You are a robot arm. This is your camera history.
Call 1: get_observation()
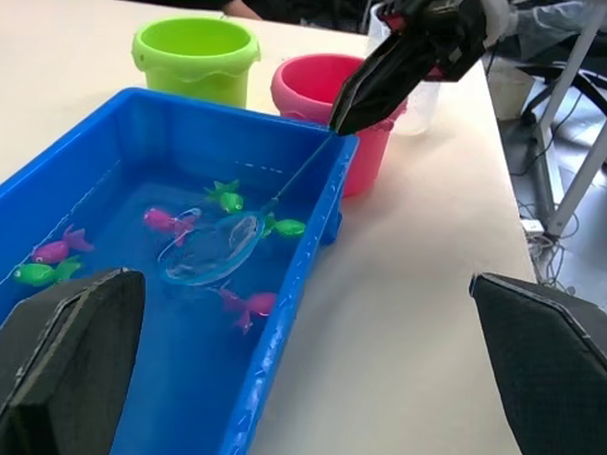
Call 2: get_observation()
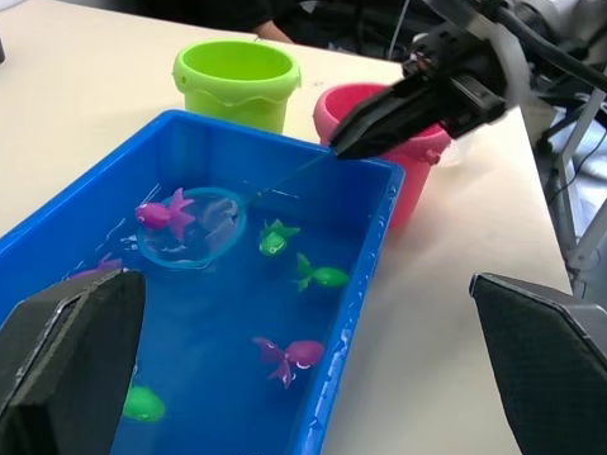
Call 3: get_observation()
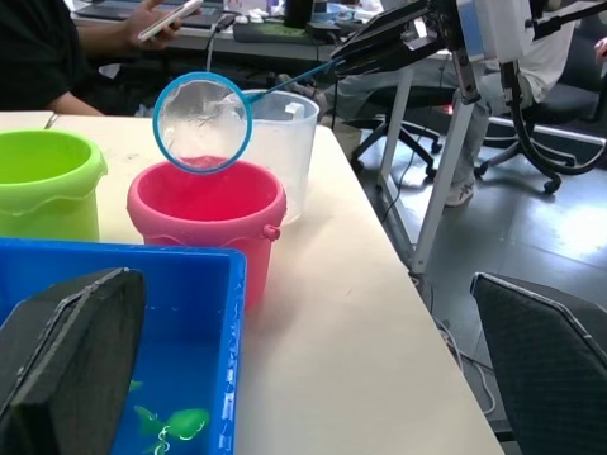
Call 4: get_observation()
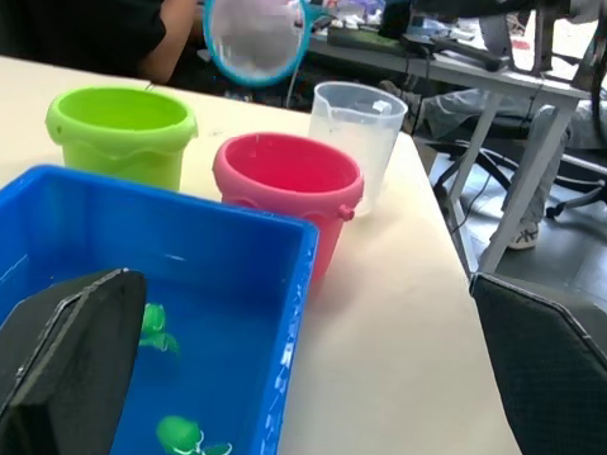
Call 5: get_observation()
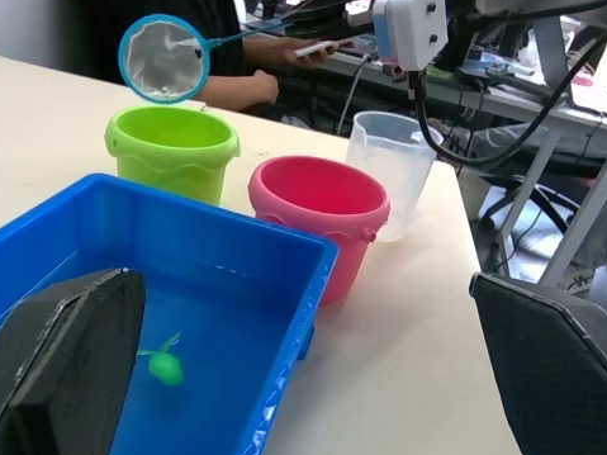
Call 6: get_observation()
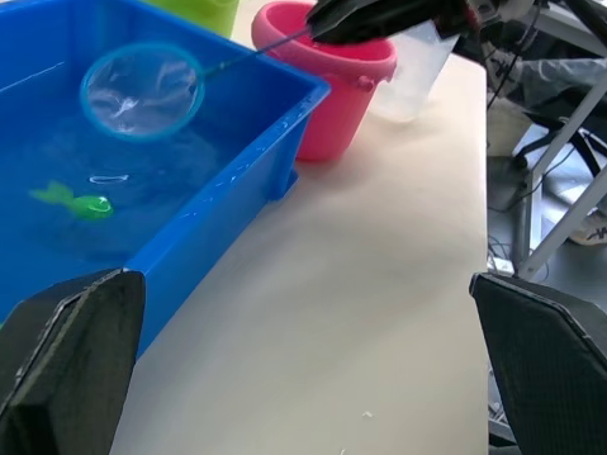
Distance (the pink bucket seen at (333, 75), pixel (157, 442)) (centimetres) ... 21.8
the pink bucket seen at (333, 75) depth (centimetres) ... 29.7
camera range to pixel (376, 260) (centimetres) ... 31.2
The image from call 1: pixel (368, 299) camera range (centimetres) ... 31.3
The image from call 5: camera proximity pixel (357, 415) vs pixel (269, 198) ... pixel (357, 415)
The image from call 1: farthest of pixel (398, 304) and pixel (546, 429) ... pixel (398, 304)
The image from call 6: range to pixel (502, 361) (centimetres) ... 8.5
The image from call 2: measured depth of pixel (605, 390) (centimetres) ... 6.2
